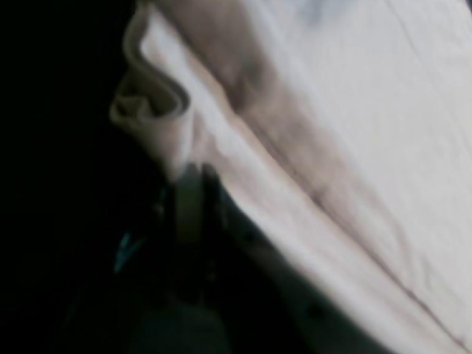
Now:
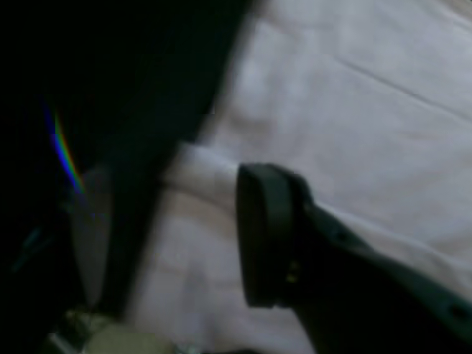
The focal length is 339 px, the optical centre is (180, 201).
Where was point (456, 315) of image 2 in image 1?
on the gripper
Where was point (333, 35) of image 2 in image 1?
[222, 169]
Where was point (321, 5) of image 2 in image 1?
[210, 111]
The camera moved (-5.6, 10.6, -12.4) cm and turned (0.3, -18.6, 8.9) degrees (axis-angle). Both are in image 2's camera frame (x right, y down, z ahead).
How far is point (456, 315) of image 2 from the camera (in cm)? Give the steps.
In image 1: it moves with the camera, so can't triangulate
Depth ≈ 5.4 cm
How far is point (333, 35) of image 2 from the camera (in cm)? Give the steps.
In image 1: (222, 169)
Lens distortion: small
Corrected for the turn = (222, 169) rotated by (-0.3, 18.6, -8.9) degrees = (336, 152)
Parallax in y = 152 − 35 = 117 px
Pixels from centre = 152 − 201 = -49 px
Depth = (focal length × move down − pixels from centre × move ahead) / parallax = (339 × 10.6 − (-49) × (-12.4)) / 117 = (3593.4 − 607.6) / 117 = 2985.8 / 117 = 25.5 cm
